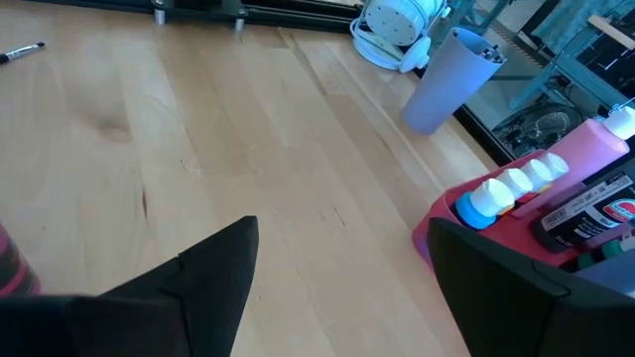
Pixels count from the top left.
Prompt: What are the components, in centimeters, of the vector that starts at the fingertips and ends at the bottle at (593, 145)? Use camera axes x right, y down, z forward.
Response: (28.1, -5.1, 22.7)

